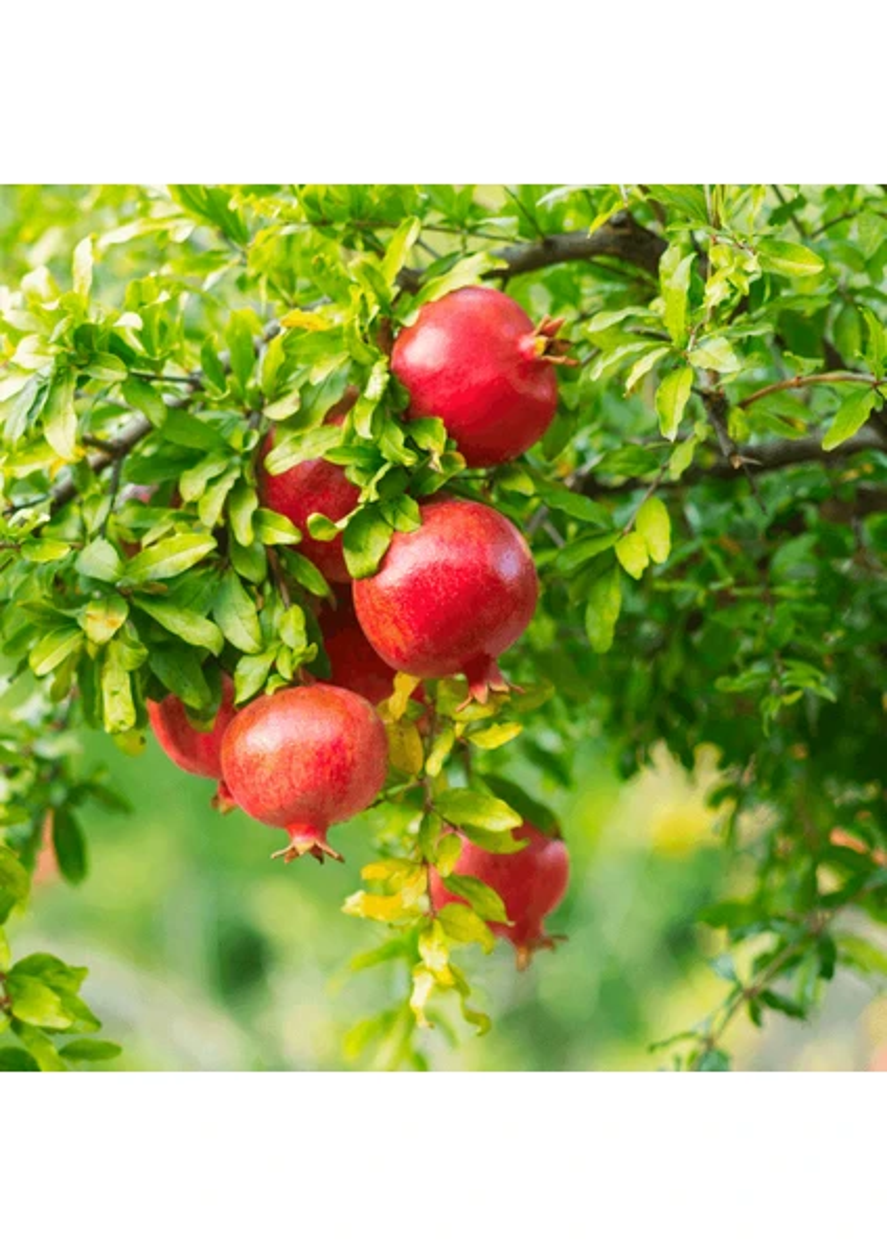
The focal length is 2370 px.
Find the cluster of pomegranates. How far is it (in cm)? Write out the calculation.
Location: (400, 608)
Edge pixels: (331, 853), (494, 294)
Size in pixels = √((494 - 331)² + (853 - 294)²) = 582 px
True size ≈ 27.5 cm
Distance from the camera = focal length · true size / size in pixels = 2370 · 27.5 / 582 = 112.0 cm
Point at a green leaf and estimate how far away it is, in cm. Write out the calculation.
Location: (676, 292)
Edge pixels: (676, 245), (678, 346)
Size in pixels = √((678 - 676)² + (346 - 245)²) = 101 px
True size ≈ 4.7 cm
Distance from the camera = focal length · true size / size in pixels = 2370 · 4.7 / 101 = 110.3 cm
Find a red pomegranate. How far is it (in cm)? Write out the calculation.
Location: (450, 595)
Edge pixels: (402, 670), (501, 516)
Size in pixels = √((501 - 402)² + (670 - 516)²) = 183 px
True size ≈ 8.6 cm
Distance from the camera = focal length · true size / size in pixels = 2370 · 8.6 / 183 = 111.4 cm
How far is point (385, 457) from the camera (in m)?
1.109
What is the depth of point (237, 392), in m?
1.191
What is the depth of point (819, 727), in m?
1.619
